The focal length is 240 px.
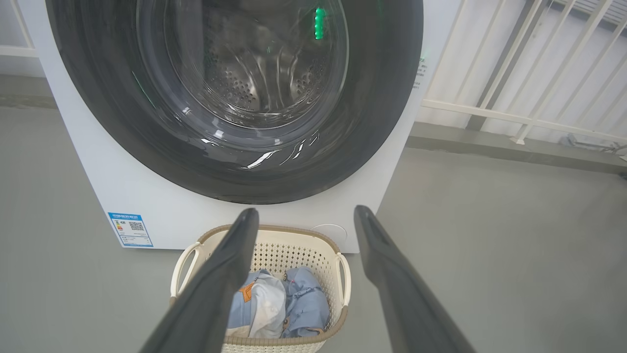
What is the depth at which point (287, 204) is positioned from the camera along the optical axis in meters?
0.515

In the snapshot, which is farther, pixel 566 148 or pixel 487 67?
pixel 566 148

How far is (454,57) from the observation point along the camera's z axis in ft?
3.905

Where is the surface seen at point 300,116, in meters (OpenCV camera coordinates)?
(-0.024, -0.099, 0.436)

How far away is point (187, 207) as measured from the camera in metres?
0.493

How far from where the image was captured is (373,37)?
0.318 metres

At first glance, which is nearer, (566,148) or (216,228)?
(216,228)

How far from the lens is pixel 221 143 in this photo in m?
0.429

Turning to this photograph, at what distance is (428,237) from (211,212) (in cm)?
63.6

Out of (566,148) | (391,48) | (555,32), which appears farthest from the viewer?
(566,148)

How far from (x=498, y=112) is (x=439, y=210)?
91.1 centimetres

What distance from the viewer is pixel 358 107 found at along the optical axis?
369mm

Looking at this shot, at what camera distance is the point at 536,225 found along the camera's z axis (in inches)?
34.73

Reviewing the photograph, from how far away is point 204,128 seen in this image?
1.381 feet

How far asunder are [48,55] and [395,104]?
1.644ft

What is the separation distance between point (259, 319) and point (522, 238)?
912mm

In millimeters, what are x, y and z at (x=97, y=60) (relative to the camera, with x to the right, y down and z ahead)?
(-289, -150, 307)
